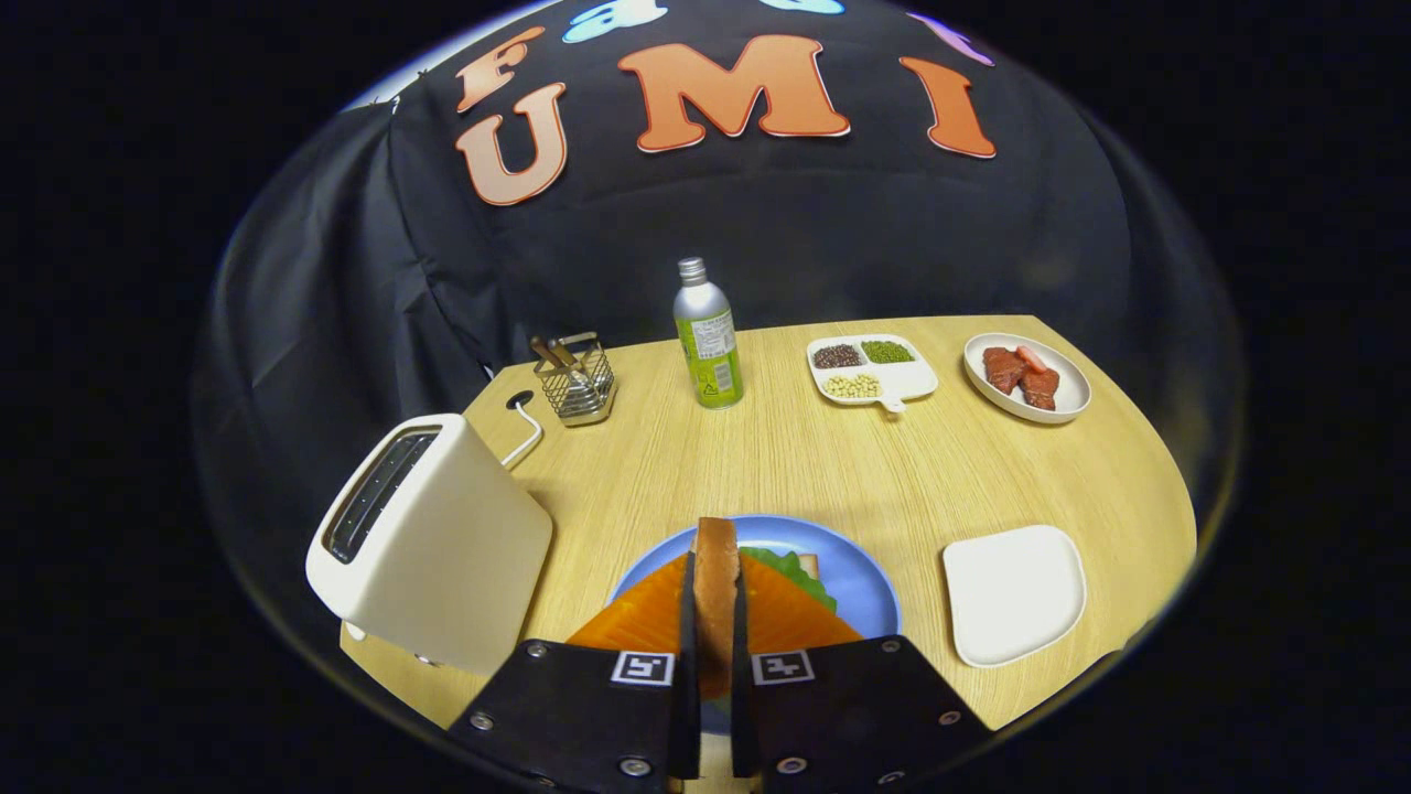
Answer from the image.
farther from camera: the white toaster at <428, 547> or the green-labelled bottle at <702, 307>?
The green-labelled bottle is farther.
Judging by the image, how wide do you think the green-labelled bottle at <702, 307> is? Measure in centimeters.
About 6.3 cm across.
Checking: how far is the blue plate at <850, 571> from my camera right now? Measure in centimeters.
Somewhere near 23.5 cm.
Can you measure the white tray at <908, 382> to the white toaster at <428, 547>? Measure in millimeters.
roughly 518 mm
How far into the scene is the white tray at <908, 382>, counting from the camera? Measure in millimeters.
Depth: 413 mm.
